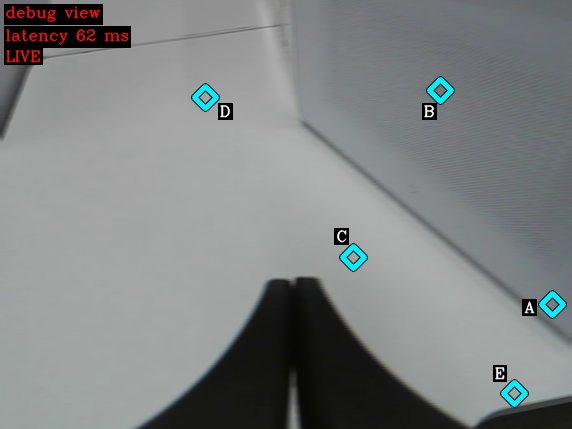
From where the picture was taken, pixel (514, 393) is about 344 millimetres away.
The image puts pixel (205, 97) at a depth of 602 millimetres.
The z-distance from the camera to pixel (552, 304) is 354 millimetres.
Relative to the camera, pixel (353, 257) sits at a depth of 427 millimetres.
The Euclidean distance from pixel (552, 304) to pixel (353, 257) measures 157 millimetres.
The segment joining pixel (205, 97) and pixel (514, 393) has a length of 464 millimetres.
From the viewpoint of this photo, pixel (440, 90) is 333 millimetres away.
